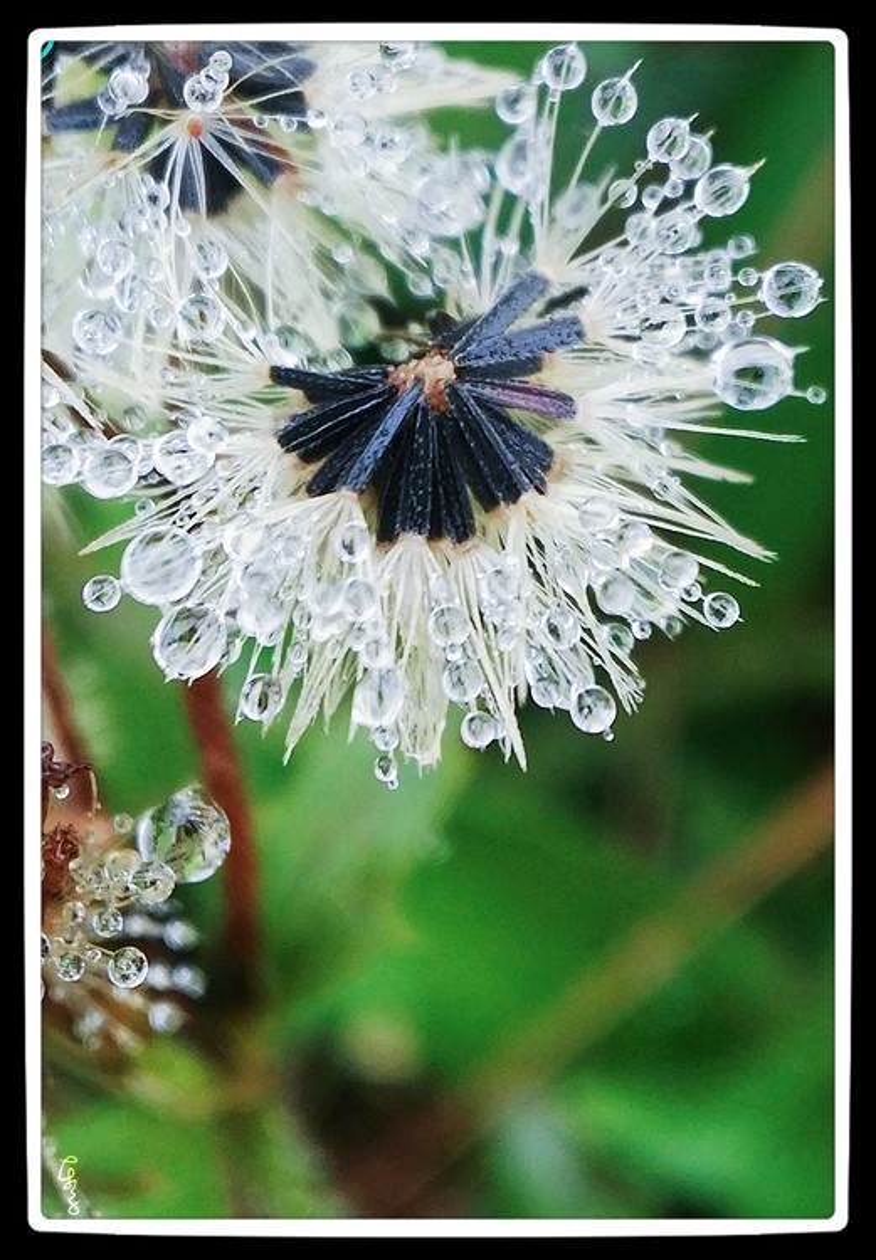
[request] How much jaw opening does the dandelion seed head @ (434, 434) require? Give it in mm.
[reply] 17
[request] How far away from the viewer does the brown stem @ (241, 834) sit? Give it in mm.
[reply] 39
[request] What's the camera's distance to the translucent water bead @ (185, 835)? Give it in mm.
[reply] 39
